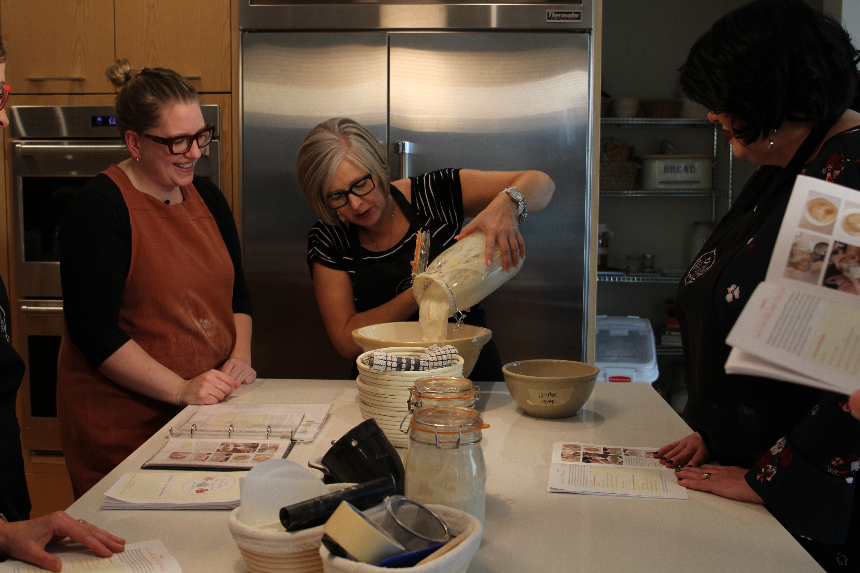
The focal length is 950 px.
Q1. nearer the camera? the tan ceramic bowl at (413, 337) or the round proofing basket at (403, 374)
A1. Should be the round proofing basket.

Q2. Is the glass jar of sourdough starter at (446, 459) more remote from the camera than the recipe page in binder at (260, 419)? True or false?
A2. False

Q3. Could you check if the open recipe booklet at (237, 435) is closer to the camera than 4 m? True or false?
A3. True

